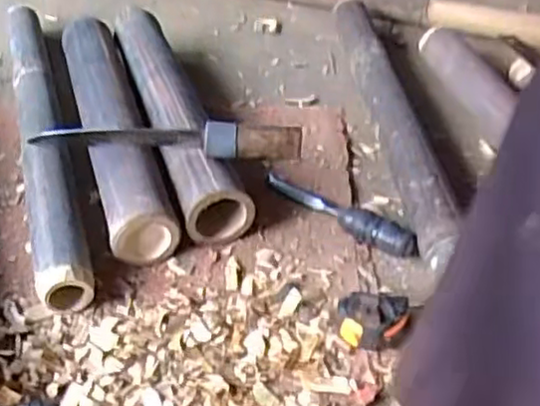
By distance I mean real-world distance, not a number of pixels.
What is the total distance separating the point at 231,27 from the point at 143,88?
11.03 inches

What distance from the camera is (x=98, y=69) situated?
0.91 meters

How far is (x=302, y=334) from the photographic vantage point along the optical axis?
0.70 metres

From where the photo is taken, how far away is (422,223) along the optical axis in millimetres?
772

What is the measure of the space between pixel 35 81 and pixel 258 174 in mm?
360

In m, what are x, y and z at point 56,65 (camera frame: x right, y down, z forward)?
(-0.320, -0.206, 1.016)

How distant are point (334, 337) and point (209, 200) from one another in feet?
0.62

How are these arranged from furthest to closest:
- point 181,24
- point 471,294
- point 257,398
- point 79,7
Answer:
point 79,7, point 181,24, point 257,398, point 471,294

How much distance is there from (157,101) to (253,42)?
274mm

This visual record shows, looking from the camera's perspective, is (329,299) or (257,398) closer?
(257,398)

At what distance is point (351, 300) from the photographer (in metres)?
0.72

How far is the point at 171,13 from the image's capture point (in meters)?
1.14

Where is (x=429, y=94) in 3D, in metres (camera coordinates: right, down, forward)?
(0.219, -0.150, 0.992)

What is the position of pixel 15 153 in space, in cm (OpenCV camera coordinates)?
(-34.2, -6.7, 90.6)

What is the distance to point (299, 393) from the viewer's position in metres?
0.65

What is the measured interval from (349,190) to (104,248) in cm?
30.7

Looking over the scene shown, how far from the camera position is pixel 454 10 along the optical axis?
1.09m

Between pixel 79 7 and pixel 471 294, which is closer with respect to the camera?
pixel 471 294

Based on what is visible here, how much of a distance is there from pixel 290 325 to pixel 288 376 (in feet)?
0.20

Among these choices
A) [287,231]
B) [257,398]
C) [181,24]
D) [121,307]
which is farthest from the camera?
[181,24]

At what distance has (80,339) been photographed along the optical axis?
2.234ft

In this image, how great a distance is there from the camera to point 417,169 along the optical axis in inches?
32.26

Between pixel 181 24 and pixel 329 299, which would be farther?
pixel 181 24
